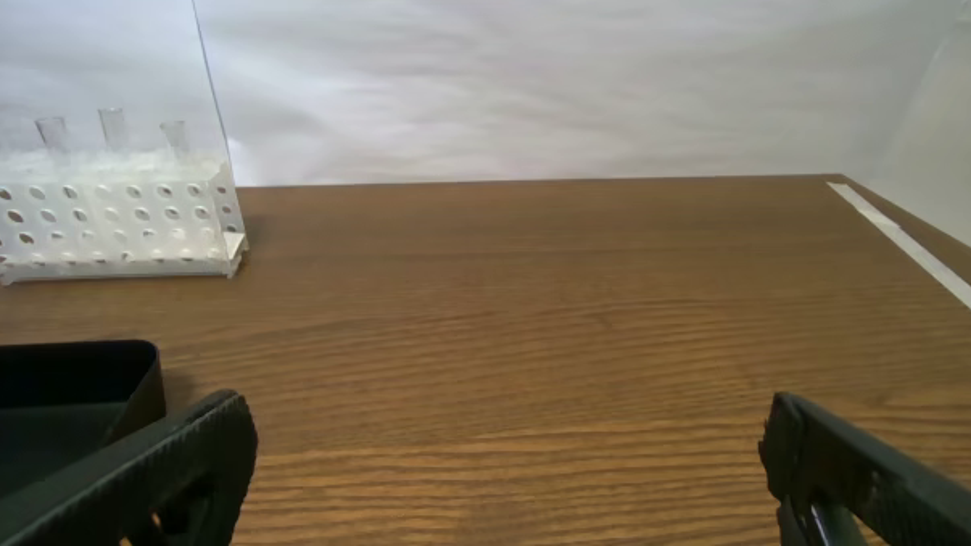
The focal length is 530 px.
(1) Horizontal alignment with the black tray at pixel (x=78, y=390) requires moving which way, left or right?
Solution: left
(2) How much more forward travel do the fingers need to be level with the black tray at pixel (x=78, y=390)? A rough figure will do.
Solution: 5 in
